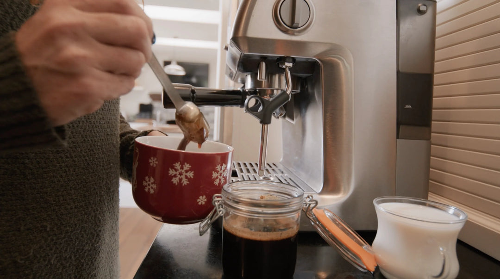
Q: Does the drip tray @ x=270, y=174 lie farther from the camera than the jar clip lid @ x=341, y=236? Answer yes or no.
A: Yes
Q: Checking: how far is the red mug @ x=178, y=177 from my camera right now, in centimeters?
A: 37.0
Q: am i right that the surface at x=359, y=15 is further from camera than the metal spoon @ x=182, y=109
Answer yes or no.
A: Yes
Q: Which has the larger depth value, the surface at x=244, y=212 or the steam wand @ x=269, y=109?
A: steam wand @ x=269, y=109
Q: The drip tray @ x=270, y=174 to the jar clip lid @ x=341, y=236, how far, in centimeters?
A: 24.1
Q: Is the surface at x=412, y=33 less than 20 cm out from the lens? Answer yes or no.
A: No
